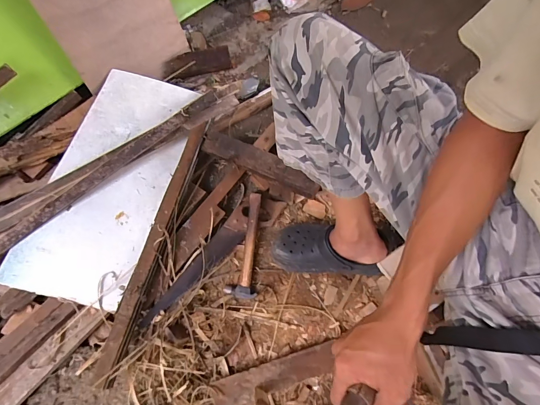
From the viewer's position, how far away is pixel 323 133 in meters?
0.494

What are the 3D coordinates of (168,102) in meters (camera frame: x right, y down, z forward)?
(-0.280, -0.274, 0.883)

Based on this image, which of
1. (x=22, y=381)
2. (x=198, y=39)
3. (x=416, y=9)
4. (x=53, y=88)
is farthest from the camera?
(x=416, y=9)

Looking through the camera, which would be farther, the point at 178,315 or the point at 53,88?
the point at 53,88

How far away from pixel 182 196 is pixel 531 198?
25.59 inches

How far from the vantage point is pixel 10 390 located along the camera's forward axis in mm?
678

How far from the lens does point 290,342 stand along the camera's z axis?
0.746m

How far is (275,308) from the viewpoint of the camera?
2.513ft

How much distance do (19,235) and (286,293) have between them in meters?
0.627

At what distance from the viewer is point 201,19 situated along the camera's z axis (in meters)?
1.064

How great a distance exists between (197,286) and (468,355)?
21.23 inches

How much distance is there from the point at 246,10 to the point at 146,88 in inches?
19.10

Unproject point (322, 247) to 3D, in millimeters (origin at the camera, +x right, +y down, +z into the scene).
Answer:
(111, 95, 715)

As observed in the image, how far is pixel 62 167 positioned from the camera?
2.619 feet

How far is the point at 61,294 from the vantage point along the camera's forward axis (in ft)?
2.315

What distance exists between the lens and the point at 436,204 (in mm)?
363

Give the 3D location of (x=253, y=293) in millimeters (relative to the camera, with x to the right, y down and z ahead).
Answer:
(-38, 207, 760)

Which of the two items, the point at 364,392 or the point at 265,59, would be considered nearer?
the point at 364,392

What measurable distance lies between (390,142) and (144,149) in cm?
58.3

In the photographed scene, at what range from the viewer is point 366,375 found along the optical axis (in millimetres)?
348

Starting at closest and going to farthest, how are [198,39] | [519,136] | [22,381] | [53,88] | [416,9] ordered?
[519,136], [22,381], [53,88], [198,39], [416,9]

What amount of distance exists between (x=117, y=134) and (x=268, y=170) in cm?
41.1

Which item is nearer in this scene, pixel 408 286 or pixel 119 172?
pixel 408 286
